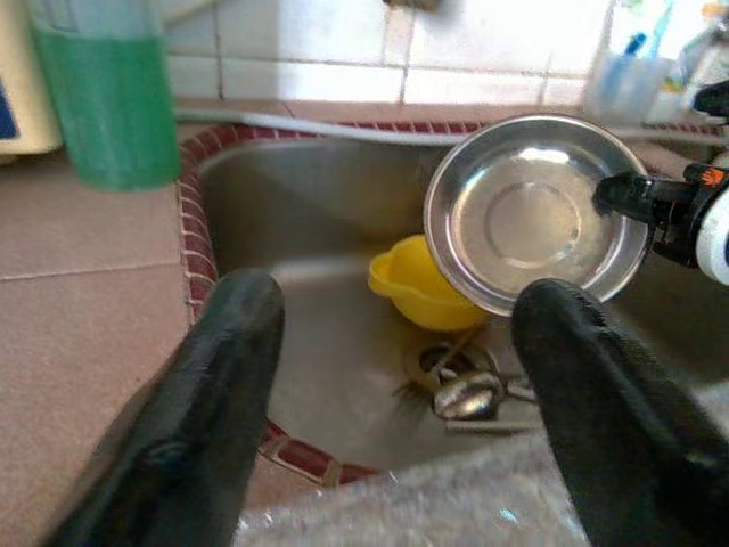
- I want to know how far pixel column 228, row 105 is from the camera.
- 0.414 metres.
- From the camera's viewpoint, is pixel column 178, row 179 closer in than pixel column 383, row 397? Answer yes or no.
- Yes.
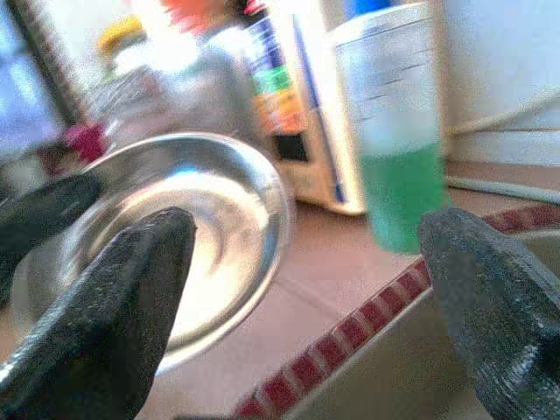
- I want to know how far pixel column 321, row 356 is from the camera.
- 0.213 metres.
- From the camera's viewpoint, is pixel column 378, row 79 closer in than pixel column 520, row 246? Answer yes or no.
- No.
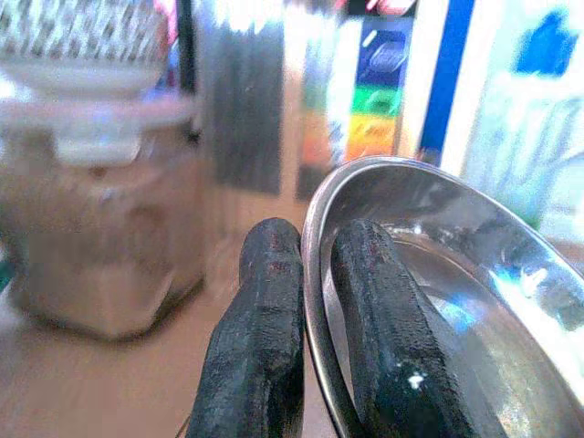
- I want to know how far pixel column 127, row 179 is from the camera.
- 0.193 metres.
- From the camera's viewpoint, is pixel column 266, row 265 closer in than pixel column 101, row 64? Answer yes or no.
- Yes.
